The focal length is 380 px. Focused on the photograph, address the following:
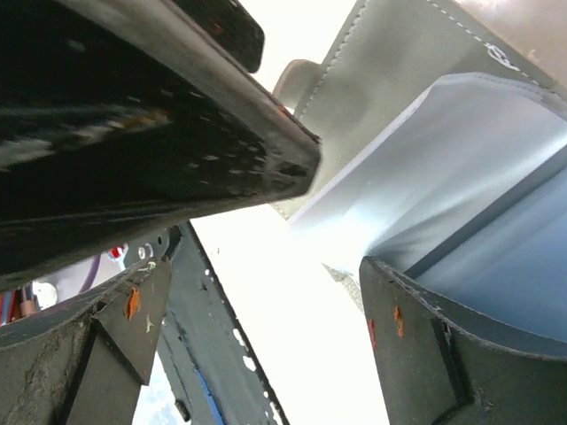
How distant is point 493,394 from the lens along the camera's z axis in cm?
6.4

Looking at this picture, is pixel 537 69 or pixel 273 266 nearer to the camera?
pixel 537 69

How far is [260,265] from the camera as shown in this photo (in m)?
0.214

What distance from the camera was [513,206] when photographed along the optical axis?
0.367ft

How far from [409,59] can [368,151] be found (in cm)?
3.5

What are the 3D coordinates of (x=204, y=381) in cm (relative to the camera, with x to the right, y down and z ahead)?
(-5.6, 12.0, 26.8)

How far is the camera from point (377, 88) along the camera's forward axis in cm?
14.4

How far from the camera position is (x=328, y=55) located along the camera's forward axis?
16.0cm

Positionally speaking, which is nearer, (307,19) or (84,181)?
(84,181)

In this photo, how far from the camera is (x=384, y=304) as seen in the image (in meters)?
0.122

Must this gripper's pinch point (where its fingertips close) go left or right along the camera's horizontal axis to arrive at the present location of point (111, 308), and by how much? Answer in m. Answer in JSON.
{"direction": "left", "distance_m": 0.036}

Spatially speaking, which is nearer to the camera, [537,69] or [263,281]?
[537,69]

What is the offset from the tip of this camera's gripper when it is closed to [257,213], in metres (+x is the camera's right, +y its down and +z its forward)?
(-0.006, -0.021, 0.063)

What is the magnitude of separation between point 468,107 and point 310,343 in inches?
5.14

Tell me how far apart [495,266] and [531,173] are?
2.8 cm

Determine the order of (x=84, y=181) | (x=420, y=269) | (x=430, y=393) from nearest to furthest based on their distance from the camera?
(x=84, y=181)
(x=430, y=393)
(x=420, y=269)

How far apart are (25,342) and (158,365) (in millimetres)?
276

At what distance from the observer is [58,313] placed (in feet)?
0.287

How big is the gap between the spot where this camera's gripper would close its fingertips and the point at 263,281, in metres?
0.066

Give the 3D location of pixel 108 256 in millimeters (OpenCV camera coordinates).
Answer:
(-173, 43, 372)

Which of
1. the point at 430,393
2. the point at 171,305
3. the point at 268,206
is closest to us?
the point at 430,393

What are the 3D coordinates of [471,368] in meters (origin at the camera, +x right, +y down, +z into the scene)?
(0.035, 0.029, 0.071)

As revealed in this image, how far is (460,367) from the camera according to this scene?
7.5 centimetres

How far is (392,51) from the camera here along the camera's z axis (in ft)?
0.453

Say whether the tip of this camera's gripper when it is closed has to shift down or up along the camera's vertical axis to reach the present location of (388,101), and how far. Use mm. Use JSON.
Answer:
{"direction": "up", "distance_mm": 62}

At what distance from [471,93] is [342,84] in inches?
2.20

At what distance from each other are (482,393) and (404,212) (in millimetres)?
74
